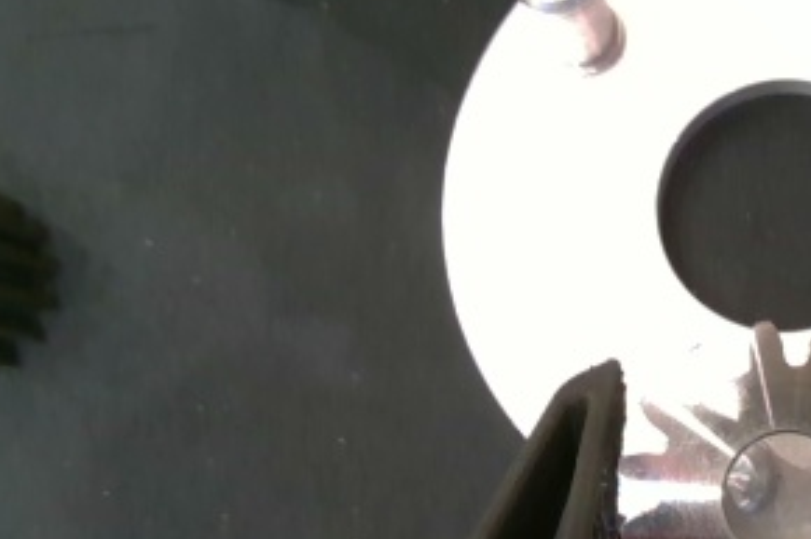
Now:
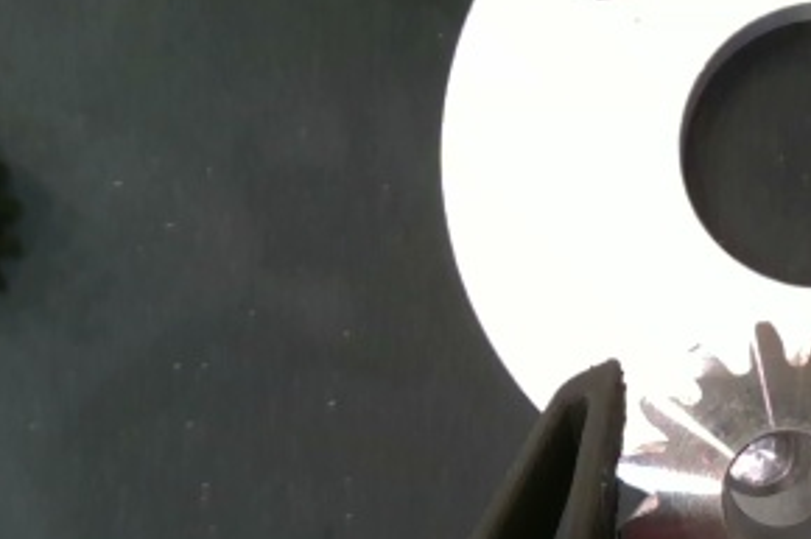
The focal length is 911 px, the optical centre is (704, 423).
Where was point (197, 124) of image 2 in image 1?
[221, 189]
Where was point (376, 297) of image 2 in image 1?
[383, 343]
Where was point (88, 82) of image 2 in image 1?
[123, 152]
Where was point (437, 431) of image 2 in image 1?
[438, 465]
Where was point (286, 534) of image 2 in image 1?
out of view
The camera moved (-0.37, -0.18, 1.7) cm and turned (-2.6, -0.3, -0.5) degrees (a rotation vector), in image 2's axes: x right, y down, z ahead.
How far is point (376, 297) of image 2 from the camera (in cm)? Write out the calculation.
Same point in image 1: (383, 343)
Lens distortion: small
Corrected for the turn = (383, 343) rotated by (2.6, 0.3, 0.5) degrees = (388, 299)
Parallax in x = 388 − 376 = 12 px
Pixels from centre = 388 − 704 = -316 px
Depth = (focal length × move right − pixels from centre × move ahead) ÷ parallax = (911 × (-0.37) − (-316) × 1.7) ÷ 12 = (-337.07 − (-537.2)) ÷ 12 = 200.13 ÷ 12 = 16.7 cm
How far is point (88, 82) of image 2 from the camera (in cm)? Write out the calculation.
Same point in image 1: (123, 152)
Lens distortion: too large to triangulate
Depth by eye ≈ 17.6 cm
